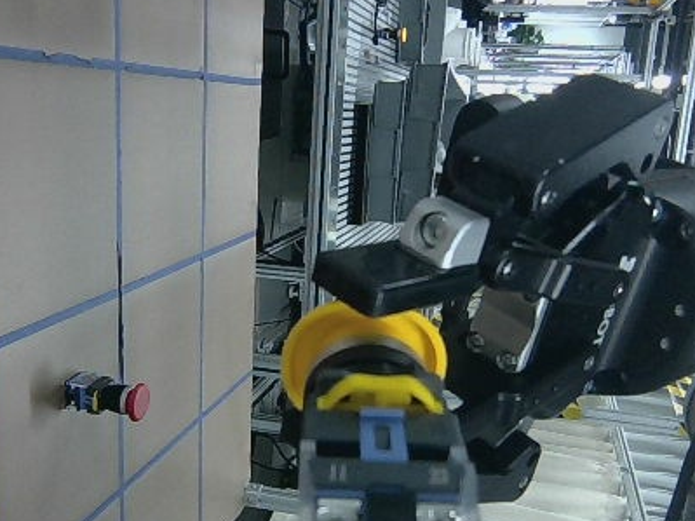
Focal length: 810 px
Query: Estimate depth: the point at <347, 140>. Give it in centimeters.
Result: It's about 196 centimeters away.
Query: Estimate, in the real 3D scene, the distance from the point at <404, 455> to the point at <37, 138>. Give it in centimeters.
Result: That's roughly 64 centimeters.
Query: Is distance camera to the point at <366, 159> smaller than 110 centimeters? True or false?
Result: False.
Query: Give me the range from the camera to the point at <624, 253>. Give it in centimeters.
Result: I'd estimate 25 centimeters.
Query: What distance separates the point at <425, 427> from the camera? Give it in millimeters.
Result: The depth is 158 millimeters.
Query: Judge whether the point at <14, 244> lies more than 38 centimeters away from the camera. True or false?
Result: True.
